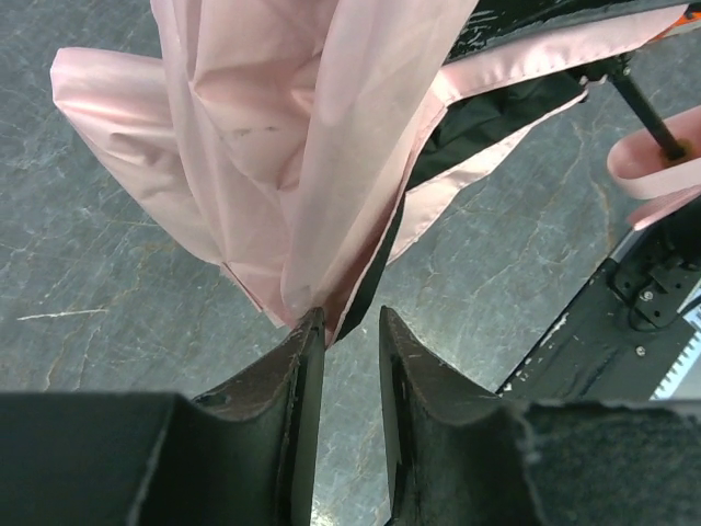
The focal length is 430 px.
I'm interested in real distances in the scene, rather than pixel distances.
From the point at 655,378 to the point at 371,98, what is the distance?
457 mm

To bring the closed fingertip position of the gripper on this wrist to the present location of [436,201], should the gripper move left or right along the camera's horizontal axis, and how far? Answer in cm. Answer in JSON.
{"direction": "right", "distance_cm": 3.1}

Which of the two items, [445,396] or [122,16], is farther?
[122,16]

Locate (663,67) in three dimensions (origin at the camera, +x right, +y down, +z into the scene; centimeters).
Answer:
(35.4, -22.7, 49.1)

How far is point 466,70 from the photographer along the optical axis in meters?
0.120

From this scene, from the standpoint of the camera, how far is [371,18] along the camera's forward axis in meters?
0.074

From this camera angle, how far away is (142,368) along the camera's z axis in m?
0.353

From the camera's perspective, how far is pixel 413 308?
395mm

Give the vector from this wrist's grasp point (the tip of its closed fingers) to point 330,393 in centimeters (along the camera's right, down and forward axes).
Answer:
(-2.1, 9.2, 22.1)

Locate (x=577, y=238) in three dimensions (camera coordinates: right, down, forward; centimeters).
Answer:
(22.4, -2.6, 43.3)

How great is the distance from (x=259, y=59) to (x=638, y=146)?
186 mm

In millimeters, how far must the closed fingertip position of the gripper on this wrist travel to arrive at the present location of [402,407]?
65

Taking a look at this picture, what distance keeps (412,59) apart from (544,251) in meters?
0.389

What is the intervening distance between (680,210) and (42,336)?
0.598 metres

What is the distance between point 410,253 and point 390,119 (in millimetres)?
321

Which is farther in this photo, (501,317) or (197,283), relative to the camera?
(501,317)

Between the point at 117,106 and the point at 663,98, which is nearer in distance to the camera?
the point at 117,106

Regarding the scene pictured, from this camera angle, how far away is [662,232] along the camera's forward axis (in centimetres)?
43.3

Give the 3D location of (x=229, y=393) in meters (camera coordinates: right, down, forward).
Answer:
(-0.023, 0.024, 0.078)

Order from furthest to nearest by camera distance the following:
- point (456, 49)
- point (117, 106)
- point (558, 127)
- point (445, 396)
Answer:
1. point (558, 127)
2. point (117, 106)
3. point (456, 49)
4. point (445, 396)

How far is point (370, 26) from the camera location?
0.245 feet

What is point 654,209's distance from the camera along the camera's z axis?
23.3cm

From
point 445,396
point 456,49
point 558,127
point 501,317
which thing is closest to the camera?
point 445,396

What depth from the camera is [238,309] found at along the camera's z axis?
0.372 metres

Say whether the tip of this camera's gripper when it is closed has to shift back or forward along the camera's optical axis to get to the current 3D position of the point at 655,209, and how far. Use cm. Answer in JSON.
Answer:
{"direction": "forward", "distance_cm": 8.4}

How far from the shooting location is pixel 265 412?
0.064 m

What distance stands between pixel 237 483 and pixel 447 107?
4.41 inches
